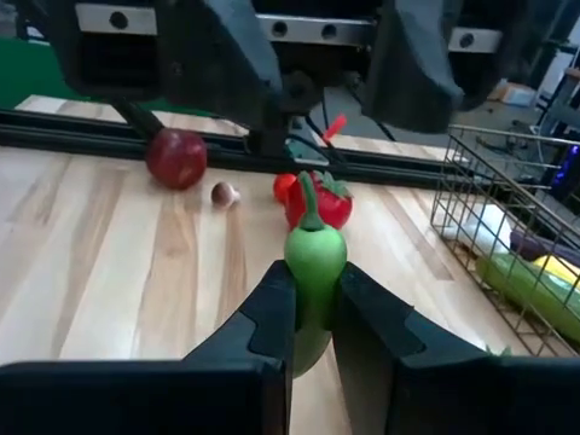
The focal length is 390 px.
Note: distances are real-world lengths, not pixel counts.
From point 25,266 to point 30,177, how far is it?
0.152 meters

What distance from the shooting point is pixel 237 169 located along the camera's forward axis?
527mm

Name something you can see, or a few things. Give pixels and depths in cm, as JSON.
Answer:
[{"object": "green vegetable", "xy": [314, 259], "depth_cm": 9.1}]

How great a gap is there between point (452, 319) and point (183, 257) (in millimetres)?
254

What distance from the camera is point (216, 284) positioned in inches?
13.37

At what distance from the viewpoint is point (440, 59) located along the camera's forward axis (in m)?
0.111

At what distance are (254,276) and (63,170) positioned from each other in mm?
264

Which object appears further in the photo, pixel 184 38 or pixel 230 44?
pixel 184 38

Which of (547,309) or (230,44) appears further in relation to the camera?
(547,309)

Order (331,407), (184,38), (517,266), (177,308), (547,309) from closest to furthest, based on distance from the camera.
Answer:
(184,38)
(331,407)
(177,308)
(547,309)
(517,266)

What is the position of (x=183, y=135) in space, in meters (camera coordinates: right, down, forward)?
(-0.121, -0.092, 0.440)

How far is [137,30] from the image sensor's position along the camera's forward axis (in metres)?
0.141

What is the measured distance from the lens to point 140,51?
156 millimetres

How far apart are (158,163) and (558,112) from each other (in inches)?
146.32

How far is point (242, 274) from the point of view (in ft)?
1.170

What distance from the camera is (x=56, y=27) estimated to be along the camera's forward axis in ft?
0.438

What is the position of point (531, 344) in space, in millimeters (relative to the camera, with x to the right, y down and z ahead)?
(215, 114, 353)

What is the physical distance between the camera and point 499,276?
38.6 centimetres
